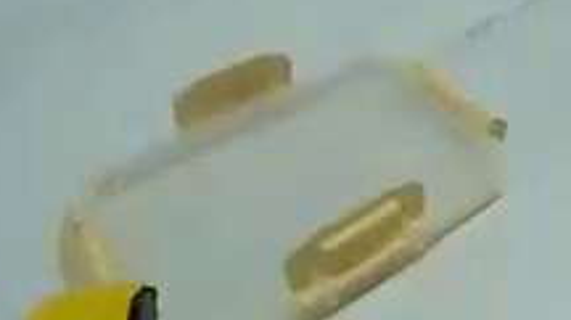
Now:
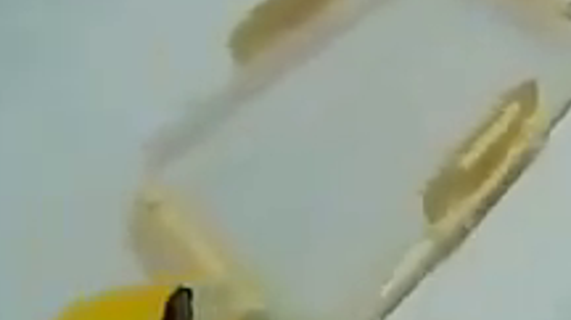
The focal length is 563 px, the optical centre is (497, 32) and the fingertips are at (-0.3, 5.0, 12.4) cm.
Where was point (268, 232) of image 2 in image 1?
[164, 270]
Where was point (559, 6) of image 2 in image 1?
[484, 123]
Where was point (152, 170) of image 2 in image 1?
[88, 198]
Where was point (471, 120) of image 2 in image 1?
[347, 209]
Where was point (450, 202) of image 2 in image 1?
[313, 277]
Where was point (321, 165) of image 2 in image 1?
[225, 225]
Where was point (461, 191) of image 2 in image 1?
[325, 270]
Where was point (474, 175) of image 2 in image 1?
[339, 259]
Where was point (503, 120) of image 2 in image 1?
[376, 214]
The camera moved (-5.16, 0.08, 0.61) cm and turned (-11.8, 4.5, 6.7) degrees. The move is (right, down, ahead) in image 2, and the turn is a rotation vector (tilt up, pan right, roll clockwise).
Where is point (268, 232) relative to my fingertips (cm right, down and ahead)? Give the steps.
In image 1: (164, 270)
Lens distortion: too large to triangulate
Depth by eye ≈ 17.1 cm
Right of the camera ≈ -7.8 cm
Down from the camera ≈ 6.8 cm
From the fingertips = (right, down, depth) - fingertips = (-7.8, 6.8, 17.1) - (-0.3, 5.0, 12.4) = (-7.5, 1.8, 4.7) cm
Between the fingers? no
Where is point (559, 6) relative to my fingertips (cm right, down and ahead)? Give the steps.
In image 1: (484, 123)
Lens distortion: small
Without the rotation = (484, 123) rotated by (11.8, -4.5, -6.7) degrees = (444, 10)
Disparity in x = 444 - 559 = -115 px
Pixels from centre = 444 - 497 = -53 px
Depth = (focal length * move right - pixels from centre * move ahead) / disparity = (563 * (-5.16) - (-53) * 0.61) / (-115) = (-2905.08 - (-32.33)) / (-115) = -2872.75 / (-115) = 25.0 cm
Right of the camera = (x - centre x) * depth / focal length = (559 - 497) * 25.0 / 563 = 2.8 cm
Down from the camera = (y - centre y) * depth / focal length = (6 - 32) * 25.0 / 563 = -1.2 cm
From the fingertips = (right, down, depth) - fingertips = (2.8, -1.2, 25.0) - (-0.3, 5.0, 12.4) = (3.1, -6.2, 12.6) cm
Between the fingers? no
